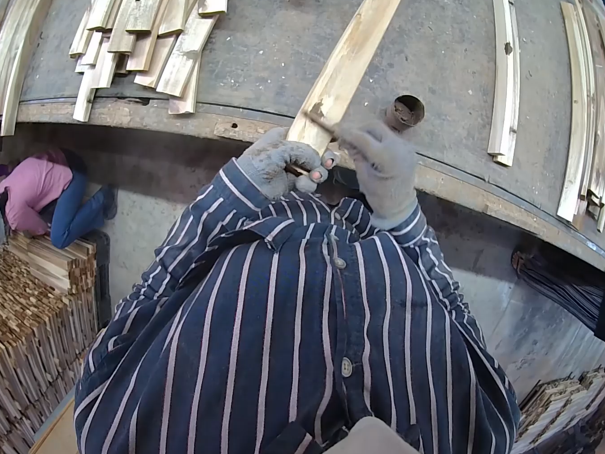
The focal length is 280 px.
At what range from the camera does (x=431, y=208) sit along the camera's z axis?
1313mm

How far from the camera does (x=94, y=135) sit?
3.809 ft

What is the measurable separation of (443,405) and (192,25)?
0.61 m

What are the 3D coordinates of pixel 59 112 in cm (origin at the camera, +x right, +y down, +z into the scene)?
(-57.0, -28.2, 41.8)

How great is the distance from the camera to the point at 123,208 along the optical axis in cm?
129.7

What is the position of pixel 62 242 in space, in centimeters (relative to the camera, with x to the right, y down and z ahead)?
(-114.5, 7.1, 94.9)

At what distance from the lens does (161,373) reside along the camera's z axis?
0.468 feet

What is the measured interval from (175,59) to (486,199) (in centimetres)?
64.9

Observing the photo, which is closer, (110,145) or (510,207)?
(510,207)

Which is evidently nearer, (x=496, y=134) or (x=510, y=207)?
(x=496, y=134)

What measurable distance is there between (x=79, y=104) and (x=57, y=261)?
3.427 ft

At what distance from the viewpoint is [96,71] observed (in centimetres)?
35.7

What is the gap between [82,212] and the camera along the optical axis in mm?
1037

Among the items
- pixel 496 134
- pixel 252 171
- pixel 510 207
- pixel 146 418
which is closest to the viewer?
pixel 146 418

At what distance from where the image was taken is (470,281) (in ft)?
4.54

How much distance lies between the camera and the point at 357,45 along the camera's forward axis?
0.30 metres

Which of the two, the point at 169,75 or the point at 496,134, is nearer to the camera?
the point at 169,75

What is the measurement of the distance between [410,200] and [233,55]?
1.270 feet

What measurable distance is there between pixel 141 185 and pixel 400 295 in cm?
144.3

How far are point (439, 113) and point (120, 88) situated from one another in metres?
0.63

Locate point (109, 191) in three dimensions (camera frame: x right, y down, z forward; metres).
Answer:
(-1.030, -0.197, 1.213)

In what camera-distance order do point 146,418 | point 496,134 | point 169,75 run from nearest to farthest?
point 146,418, point 169,75, point 496,134

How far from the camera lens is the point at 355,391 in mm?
141
